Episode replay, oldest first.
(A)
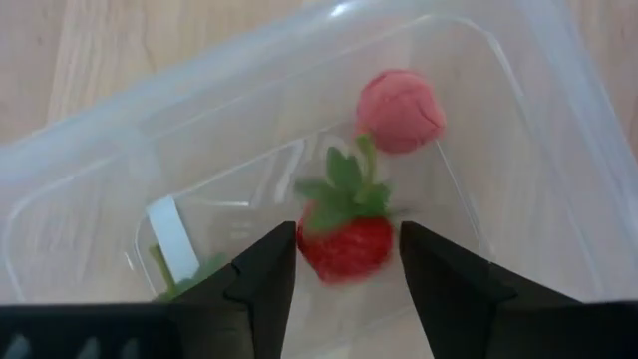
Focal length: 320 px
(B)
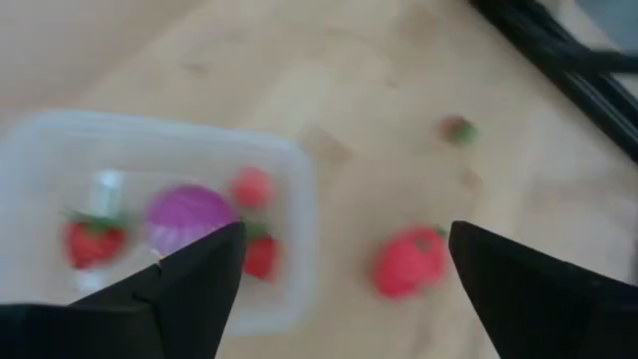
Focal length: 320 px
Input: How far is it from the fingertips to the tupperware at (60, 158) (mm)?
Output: 223 mm away.
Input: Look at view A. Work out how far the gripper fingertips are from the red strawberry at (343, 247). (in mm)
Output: It's 4 mm.
